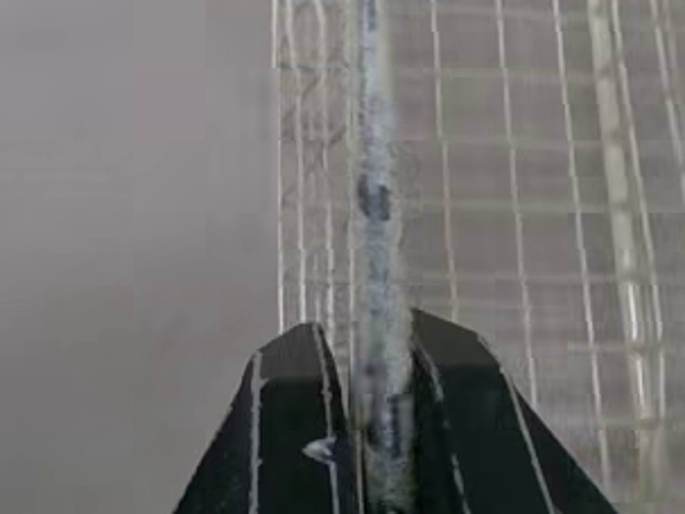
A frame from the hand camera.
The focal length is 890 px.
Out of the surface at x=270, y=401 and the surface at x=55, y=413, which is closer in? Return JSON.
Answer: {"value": "surface at x=270, y=401"}
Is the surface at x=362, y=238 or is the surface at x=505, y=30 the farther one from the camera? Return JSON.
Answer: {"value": "surface at x=505, y=30"}
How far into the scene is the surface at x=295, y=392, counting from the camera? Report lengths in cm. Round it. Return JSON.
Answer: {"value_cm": 7}
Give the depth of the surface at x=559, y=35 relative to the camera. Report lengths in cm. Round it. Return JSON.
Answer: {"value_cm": 20}
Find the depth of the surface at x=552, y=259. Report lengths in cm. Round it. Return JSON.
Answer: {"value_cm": 19}
